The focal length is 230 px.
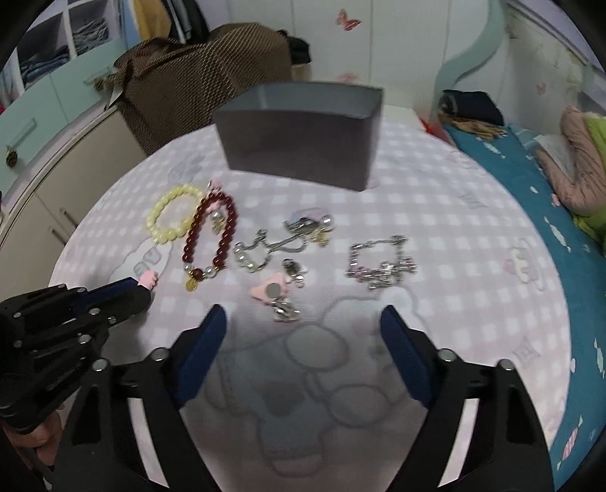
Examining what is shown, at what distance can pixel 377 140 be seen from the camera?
0.656 feet

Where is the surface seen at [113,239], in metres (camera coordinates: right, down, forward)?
(-0.201, -0.007, 0.188)

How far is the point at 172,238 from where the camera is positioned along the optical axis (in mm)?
177

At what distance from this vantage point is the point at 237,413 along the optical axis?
0.326 feet

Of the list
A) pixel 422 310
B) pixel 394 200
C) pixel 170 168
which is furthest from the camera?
pixel 170 168

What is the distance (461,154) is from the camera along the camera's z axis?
0.223m

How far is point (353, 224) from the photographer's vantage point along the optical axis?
17.0 centimetres

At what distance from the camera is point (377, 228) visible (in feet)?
0.546

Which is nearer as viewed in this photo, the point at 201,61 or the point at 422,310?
the point at 422,310

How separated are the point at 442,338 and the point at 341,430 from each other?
7.8cm

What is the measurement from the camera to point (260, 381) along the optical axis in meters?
0.111

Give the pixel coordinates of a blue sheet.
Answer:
(530, 197)

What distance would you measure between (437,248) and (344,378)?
0.363 ft

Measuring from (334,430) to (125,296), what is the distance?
0.149m

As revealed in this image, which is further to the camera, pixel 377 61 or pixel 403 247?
pixel 377 61

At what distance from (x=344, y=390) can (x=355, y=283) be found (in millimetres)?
65

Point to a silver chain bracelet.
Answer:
[383,261]

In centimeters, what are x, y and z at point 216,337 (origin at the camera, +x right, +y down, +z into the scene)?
(-4.0, 4.2, 9.7)

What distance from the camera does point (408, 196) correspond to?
7.23 inches
